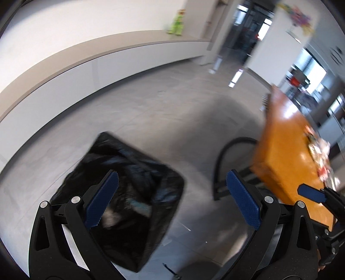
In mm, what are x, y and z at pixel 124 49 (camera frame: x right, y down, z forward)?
(-238, -433, 511)

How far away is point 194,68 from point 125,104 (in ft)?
3.157

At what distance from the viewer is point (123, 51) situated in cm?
51.3

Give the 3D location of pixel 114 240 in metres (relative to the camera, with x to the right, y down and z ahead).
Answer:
(-0.202, 0.349, 0.323)

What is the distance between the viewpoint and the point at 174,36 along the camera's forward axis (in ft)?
2.635

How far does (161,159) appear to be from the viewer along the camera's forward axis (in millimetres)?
643

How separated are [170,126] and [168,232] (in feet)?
1.821

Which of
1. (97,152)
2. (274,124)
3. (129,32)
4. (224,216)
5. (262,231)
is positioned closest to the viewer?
(262,231)

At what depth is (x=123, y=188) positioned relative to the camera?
0.483 meters

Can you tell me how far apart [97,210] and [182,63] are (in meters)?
1.542

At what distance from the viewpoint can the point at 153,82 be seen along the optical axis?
983mm

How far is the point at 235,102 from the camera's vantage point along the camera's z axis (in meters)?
1.167

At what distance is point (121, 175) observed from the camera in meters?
0.474

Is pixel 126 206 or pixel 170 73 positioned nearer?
pixel 126 206

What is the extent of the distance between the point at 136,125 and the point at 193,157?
355 mm

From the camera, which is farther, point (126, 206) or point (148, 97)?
point (148, 97)

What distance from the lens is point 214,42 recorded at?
45.94 inches
